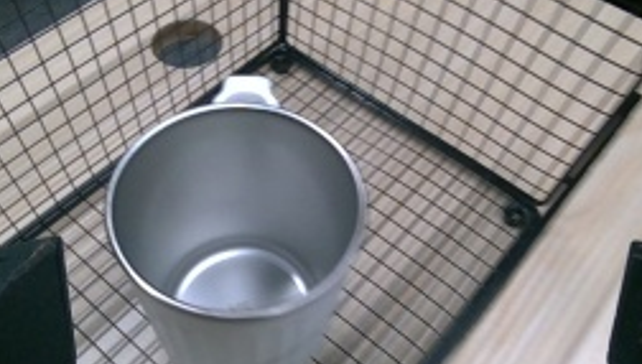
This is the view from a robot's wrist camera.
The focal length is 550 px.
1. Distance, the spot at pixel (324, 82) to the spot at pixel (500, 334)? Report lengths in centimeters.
20.0 centimeters
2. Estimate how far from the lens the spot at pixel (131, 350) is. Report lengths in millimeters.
271 millimeters
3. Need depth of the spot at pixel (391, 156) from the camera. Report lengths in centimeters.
35.8 centimeters
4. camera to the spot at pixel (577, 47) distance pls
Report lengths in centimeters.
43.0 centimeters
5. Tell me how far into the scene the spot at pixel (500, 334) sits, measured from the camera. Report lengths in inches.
11.4 inches
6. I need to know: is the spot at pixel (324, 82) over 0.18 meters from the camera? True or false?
true
